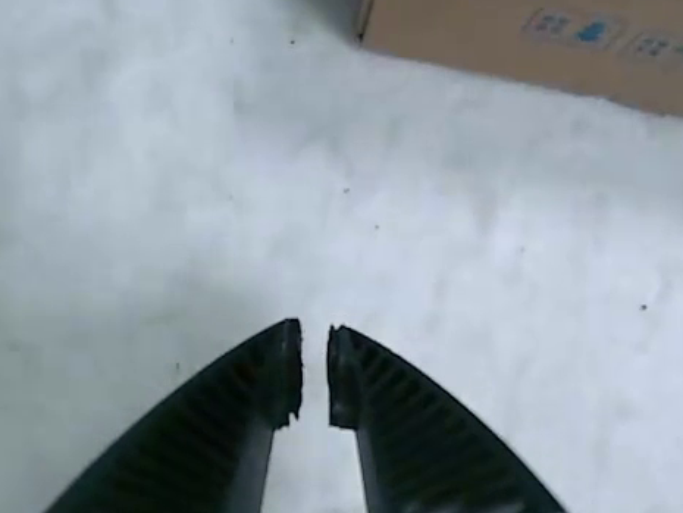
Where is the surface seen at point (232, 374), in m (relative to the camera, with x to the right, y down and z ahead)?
(-0.019, 0.021, 0.116)

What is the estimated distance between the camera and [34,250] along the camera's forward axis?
5.74 inches

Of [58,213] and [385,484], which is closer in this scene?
[385,484]

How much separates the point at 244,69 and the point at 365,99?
2.9cm

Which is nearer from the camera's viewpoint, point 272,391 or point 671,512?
point 272,391

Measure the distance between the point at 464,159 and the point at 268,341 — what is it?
6.7cm

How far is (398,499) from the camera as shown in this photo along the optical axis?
0.089 metres

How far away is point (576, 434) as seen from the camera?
0.145 m

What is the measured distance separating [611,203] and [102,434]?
12.6cm

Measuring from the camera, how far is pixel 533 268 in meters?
0.153

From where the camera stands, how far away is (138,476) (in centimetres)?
9.4

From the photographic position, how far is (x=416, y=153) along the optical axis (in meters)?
0.156

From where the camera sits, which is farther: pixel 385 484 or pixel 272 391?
pixel 272 391

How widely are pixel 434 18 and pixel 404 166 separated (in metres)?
0.033

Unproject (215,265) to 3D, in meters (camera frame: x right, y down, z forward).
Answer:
(-0.028, 0.002, 0.148)

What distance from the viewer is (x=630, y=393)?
147 mm

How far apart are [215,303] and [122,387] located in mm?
26

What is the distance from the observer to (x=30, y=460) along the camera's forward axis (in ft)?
0.448

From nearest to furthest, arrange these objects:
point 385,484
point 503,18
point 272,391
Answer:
point 385,484 < point 272,391 < point 503,18

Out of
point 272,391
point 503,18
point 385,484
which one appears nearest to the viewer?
point 385,484

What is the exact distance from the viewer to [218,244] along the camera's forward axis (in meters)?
0.149

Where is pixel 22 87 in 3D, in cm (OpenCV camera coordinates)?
(-7.2, -3.8, 15.4)
